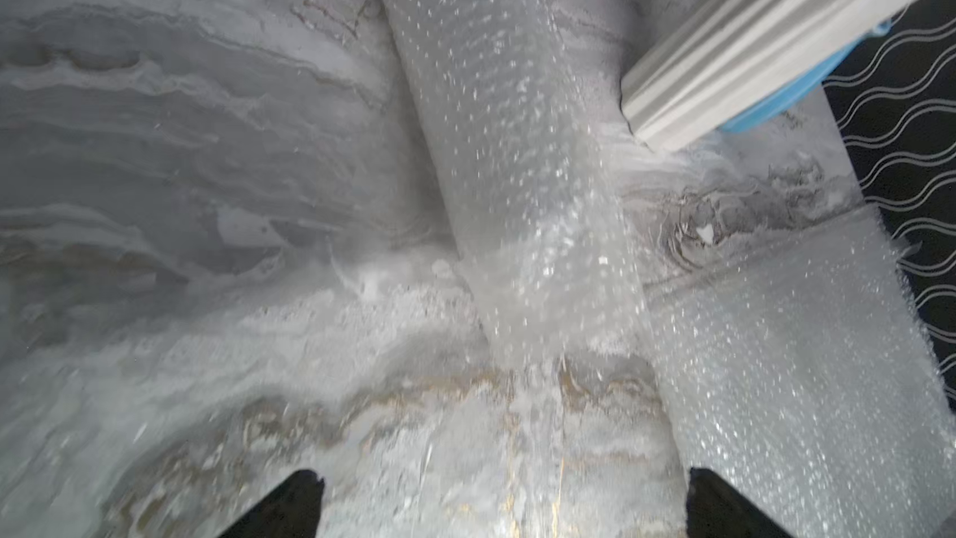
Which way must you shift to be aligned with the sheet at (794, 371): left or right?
right

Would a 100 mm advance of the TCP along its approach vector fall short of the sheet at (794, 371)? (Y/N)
Y

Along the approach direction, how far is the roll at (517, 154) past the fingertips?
~134 mm

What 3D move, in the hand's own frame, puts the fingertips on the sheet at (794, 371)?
right: 274 mm, down: 145 mm, forward: 224 mm

